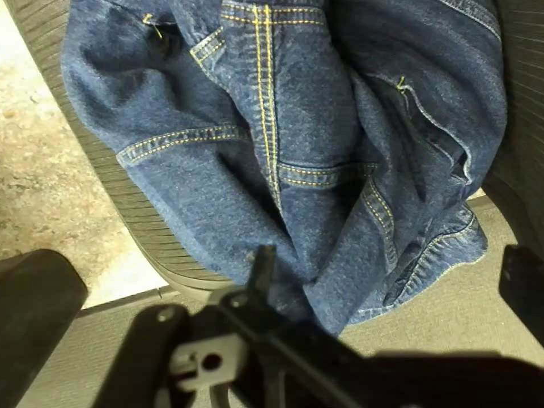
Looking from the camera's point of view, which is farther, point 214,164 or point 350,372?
point 214,164

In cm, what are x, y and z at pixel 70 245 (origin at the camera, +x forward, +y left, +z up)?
(117.0, 53.9, -11.1)

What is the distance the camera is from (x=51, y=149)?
1051 millimetres

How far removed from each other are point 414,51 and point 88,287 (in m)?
1.166

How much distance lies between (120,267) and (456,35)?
42.40 inches

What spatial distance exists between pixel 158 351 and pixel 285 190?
199 mm

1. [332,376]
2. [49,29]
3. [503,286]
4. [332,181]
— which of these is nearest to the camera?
[332,376]

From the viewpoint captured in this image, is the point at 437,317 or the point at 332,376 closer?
the point at 332,376

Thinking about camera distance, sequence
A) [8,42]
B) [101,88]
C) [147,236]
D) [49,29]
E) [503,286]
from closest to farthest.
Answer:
[503,286] → [101,88] → [49,29] → [147,236] → [8,42]

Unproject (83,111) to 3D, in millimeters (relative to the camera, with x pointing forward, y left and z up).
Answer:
(318, 137, 68)

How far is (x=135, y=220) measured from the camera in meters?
0.566

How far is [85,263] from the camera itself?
3.910 feet

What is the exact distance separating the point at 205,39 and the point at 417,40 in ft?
0.520

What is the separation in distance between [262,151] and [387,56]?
11.8 cm

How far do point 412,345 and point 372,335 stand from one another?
0.112 meters

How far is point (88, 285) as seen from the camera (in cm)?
122.3

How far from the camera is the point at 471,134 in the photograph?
0.316 meters

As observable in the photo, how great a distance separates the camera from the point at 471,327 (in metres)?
1.052

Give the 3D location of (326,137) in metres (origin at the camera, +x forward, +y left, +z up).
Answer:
(0.268, -0.035, 0.043)

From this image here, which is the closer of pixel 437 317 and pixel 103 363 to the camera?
pixel 437 317

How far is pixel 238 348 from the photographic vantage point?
115 millimetres

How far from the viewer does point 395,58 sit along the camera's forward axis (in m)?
0.303

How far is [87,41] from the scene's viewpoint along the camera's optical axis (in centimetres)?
30.7
